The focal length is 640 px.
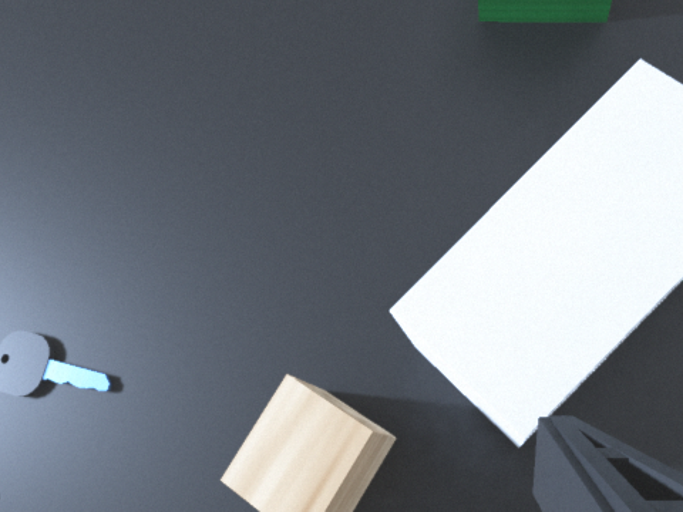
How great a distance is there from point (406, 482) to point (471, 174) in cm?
11.0

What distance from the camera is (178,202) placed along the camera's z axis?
260 millimetres

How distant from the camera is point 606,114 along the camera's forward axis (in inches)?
6.69

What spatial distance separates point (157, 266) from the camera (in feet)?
0.830

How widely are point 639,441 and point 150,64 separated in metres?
0.243

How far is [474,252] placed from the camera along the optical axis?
167mm

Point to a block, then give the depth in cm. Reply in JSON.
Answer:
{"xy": [308, 452], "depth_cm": 17.5}

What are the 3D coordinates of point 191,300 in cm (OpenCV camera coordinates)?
(-5.8, 1.7, 24.5)

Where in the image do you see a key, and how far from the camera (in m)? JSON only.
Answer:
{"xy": [37, 367], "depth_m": 0.248}

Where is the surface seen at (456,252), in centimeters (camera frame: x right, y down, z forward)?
(3.0, -0.1, 16.8)

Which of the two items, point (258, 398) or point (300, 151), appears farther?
point (300, 151)

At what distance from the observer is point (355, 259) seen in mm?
234

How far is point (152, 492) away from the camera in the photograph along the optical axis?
0.225m

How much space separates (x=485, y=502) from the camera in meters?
0.200

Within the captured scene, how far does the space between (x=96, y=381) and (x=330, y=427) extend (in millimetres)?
111

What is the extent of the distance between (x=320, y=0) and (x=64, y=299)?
0.542 feet

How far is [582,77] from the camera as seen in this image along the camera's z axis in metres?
0.235
